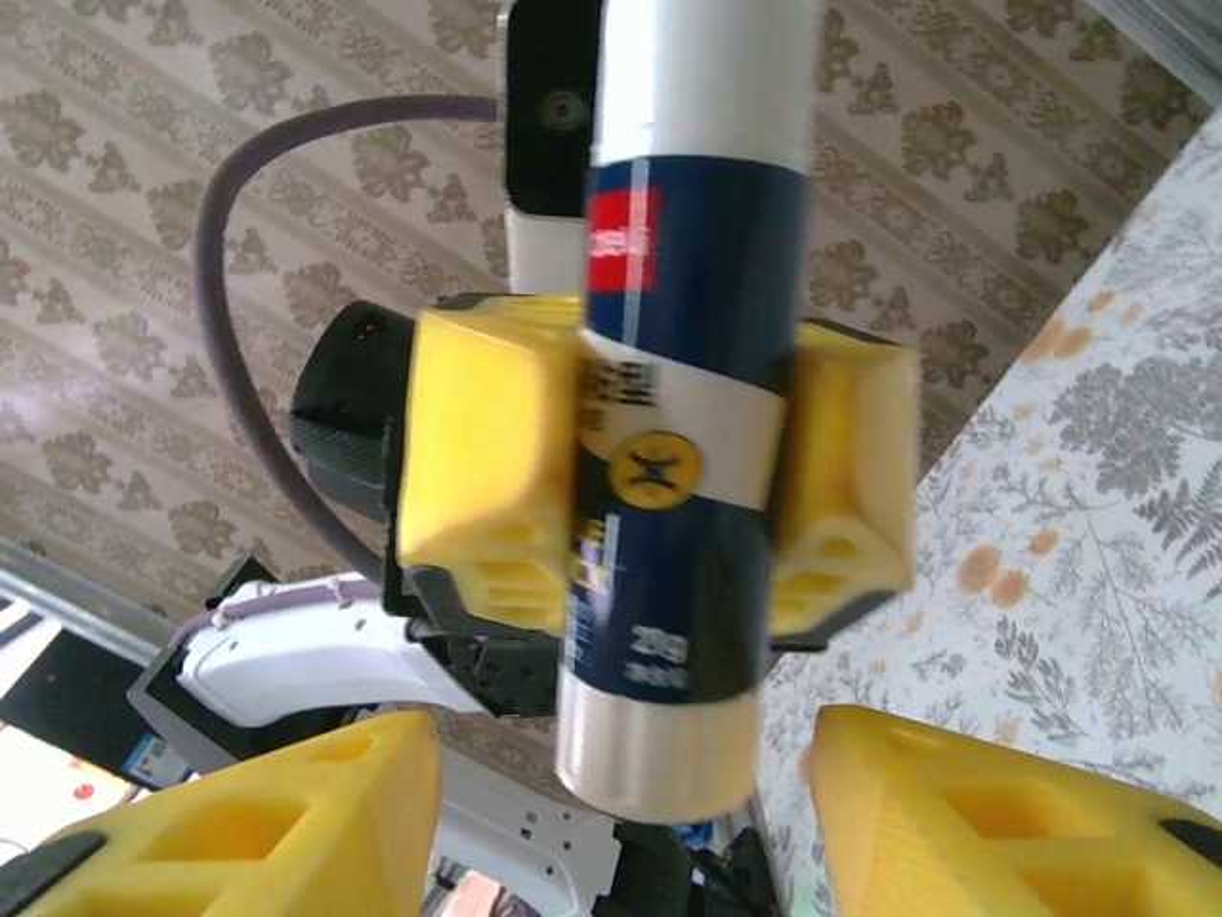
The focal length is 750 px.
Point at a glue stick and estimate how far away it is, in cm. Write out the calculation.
Pixel: (697, 209)
Opposite edges: (581, 402), (783, 414)
Span in the image = √((783 - 581)² + (414 - 402)²) = 202 px
Physical span ≈ 2.1 cm
Depth = focal length · physical span / span in the image = 750 · 2.1 / 202 = 7.8 cm
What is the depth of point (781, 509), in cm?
8.0
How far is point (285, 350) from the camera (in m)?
0.72
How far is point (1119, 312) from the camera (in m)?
0.56
